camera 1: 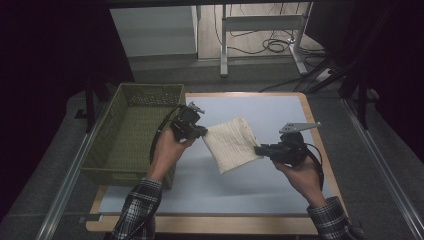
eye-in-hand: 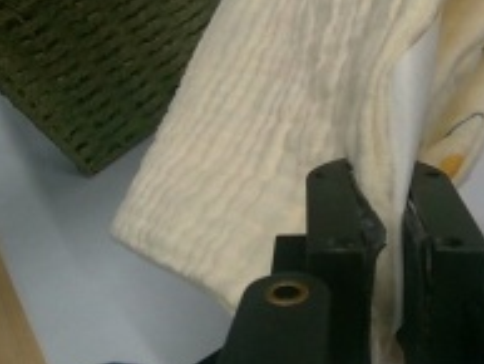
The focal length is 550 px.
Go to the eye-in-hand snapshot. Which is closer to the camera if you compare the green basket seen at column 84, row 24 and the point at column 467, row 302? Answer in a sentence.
The point at column 467, row 302 is closer to the camera.
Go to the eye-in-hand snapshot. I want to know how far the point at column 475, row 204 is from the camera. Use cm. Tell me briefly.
About 25.8 centimeters from the camera.
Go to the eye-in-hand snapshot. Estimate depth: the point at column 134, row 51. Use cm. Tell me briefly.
Maybe 34.3 centimeters.
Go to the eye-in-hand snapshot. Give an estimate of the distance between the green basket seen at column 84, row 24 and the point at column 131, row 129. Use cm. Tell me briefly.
Best guess: 7.8 centimeters.
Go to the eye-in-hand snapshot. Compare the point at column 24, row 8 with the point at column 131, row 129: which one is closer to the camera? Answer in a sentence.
I'd say the point at column 24, row 8.
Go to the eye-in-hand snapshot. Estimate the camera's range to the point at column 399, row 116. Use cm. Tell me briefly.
Looks like 9.5 centimeters.
